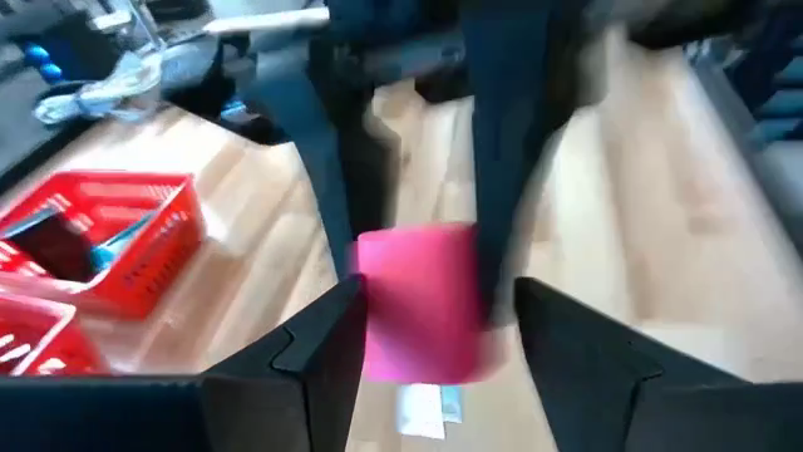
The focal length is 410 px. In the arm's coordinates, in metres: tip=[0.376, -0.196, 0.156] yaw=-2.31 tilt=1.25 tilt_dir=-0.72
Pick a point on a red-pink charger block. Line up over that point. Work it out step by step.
Red-pink charger block: pixel (417, 263)
Going straight down, the gripper lands at: (441, 299)
Error right in the image ~ -0.006 m
Error up in the image ~ 0.001 m
Image right, in the arm's axes = (cos(yaw), sin(yaw)) = (cos(-2.31), sin(-2.31)) = (-0.674, -0.739)
Image up, in the arm's axes = (-sin(yaw), cos(yaw)) = (0.739, -0.674)
Move = error right * image right + error up * image up = -0.006 * (-0.674, -0.739) + 0.001 * (0.739, -0.674) = (0.005, 0.004) m
Target = tip + move = (0.376, -0.196) + (0.005, 0.004) = (0.381, -0.192) m
Length of the move = sqrt(0.005**2 + 0.004**2) = 0.006 m
Lined up to begin with (within 0.02 m)? 0.006 < 0.02, so yes
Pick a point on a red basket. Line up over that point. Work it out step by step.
Red basket: pixel (104, 200)
Going straight down, the gripper lands at: (441, 299)
Error right in the image ~ -0.296 m
Error up in the image ~ 0.232 m
Image right, in the arm's axes = (cos(yaw), sin(yaw)) = (cos(-2.31), sin(-2.31)) = (-0.674, -0.739)
Image up, in the arm's axes = (-sin(yaw), cos(yaw)) = (0.739, -0.674)
Move = error right * image right + error up * image up = -0.296 * (-0.674, -0.739) + 0.232 * (0.739, -0.674) = (0.371, 0.062) m
Target = tip + move = (0.376, -0.196) + (0.371, 0.062) = (0.747, -0.134) m
Length of the move = sqrt(0.371**2 + 0.062**2) = 0.376 m
Lined up to begin with (within 0.02 m)? 0.376 >= 0.02, so no
